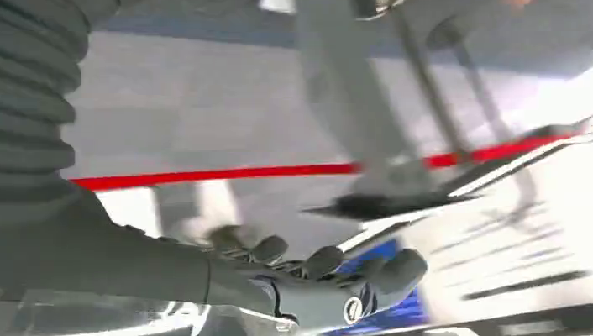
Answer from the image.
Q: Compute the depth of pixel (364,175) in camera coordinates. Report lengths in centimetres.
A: 108.6cm
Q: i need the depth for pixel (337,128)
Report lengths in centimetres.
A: 119.7cm
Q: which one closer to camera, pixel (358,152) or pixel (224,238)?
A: pixel (358,152)
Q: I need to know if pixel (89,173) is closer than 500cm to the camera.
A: yes
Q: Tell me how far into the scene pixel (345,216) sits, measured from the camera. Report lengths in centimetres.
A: 93.8cm
